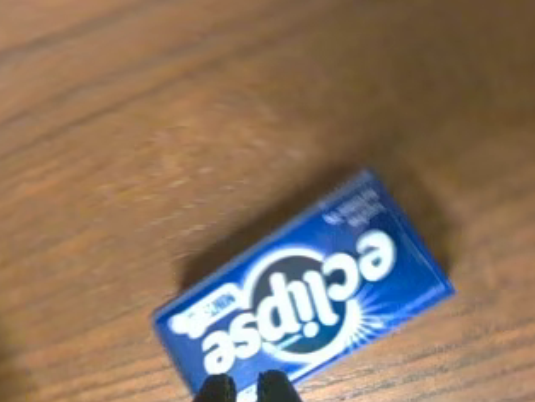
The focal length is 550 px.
What does the blue Eclipse gum pack measure across? Round it.
4 cm
What's the end-to-end length of the blue Eclipse gum pack? Round it.
7 cm
